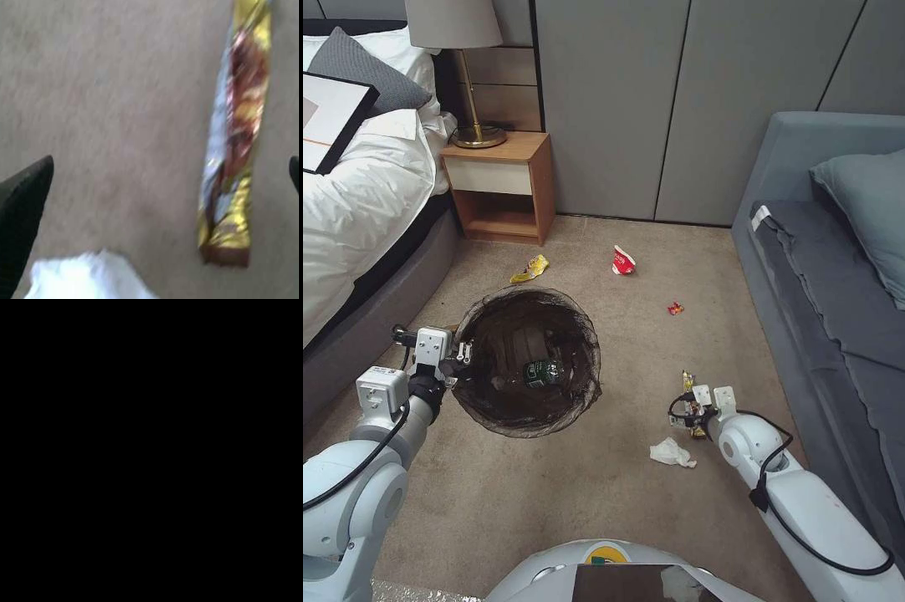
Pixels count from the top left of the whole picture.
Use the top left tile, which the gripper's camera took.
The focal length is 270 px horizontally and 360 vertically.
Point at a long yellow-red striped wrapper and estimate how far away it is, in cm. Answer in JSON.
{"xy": [235, 128], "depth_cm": 20.0}
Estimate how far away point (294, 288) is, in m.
0.199
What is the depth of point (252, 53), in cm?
20.3
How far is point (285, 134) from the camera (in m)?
0.214
